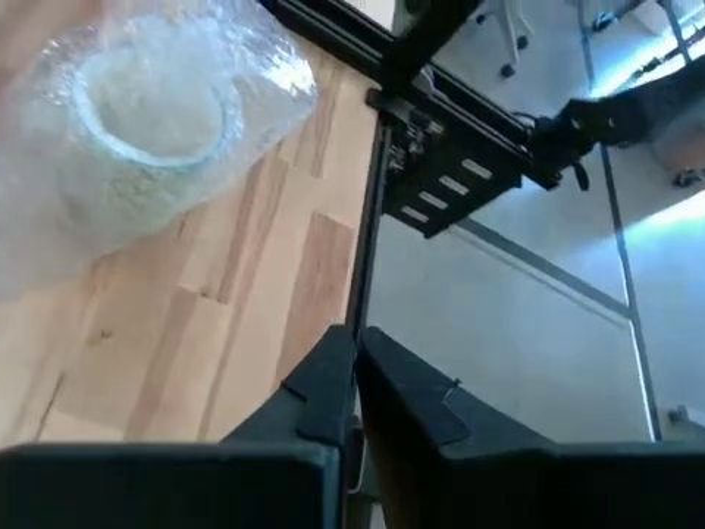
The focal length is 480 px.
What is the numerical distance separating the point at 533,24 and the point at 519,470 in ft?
11.460

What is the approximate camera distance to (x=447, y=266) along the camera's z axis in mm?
1725

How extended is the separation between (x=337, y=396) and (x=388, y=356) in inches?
0.77

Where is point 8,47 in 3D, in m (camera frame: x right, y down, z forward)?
(-0.256, -0.161, 0.332)

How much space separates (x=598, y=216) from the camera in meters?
2.461

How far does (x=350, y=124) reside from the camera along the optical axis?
50.5cm

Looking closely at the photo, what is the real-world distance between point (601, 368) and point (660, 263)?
3.130 feet

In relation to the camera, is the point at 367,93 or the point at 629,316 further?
the point at 629,316

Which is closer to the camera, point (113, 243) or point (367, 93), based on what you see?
point (113, 243)

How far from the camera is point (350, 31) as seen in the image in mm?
546

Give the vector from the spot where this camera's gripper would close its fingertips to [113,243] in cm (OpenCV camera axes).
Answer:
(-16.9, -3.5, 21.1)

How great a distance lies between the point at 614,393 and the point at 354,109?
6.186 feet

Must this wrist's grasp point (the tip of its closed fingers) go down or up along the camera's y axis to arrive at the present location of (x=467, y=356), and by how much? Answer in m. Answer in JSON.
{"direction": "down", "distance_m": 0.283}

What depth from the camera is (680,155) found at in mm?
2961

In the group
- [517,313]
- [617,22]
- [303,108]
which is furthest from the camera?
[617,22]

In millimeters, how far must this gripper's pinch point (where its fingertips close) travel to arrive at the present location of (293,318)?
272

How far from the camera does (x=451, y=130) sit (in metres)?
0.601

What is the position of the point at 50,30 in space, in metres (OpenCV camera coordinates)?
(-0.239, -0.186, 0.357)

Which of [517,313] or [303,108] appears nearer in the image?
[303,108]

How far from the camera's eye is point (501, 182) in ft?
2.128

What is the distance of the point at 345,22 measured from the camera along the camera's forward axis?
54.4 centimetres

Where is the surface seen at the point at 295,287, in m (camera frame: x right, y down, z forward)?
(-0.047, 0.019, 0.389)

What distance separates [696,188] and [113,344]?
362.9 centimetres

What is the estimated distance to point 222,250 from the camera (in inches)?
14.36

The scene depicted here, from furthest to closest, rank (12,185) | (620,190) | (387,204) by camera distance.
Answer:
(620,190) > (387,204) > (12,185)

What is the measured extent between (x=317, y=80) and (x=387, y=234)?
113.8 cm

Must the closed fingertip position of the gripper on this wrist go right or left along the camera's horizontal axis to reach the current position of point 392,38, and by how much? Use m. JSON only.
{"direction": "right", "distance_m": 0.045}
